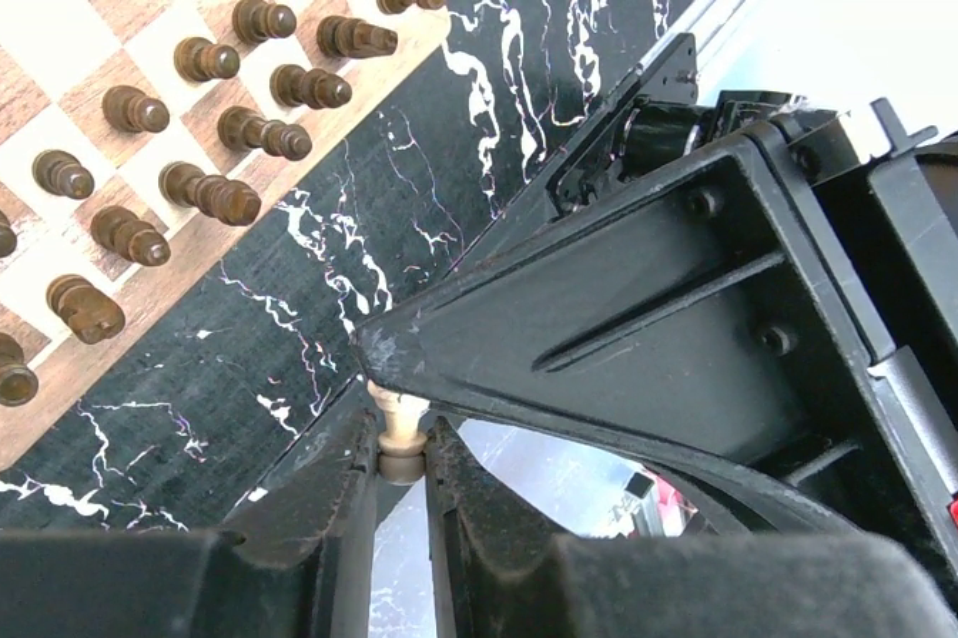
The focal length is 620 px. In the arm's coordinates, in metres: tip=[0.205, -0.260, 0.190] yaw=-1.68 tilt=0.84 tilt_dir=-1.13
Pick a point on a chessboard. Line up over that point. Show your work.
Chessboard: at (3, 178)
Going straight down, the gripper lands at: (145, 266)
Gap right in the image ≈ -0.041 m
Gap up in the image ≈ 0.041 m
Image right, in the arm's axes = (cos(yaw), sin(yaw)) = (cos(-1.68), sin(-1.68)) = (-0.109, -0.994)
Image up, in the arm's axes = (-sin(yaw), cos(yaw)) = (0.994, -0.109)
Move = gap right × image right + gap up × image up = -0.041 × (-0.109, -0.994) + 0.041 × (0.994, -0.109) = (0.045, 0.036) m
Goal = tip + move = (0.205, -0.260) + (0.045, 0.036) = (0.250, -0.224) m
Distance to move = √(0.045² + 0.036²) = 0.058 m
Already lined up (within 0.02 m)? 0.058 ≥ 0.02, so no
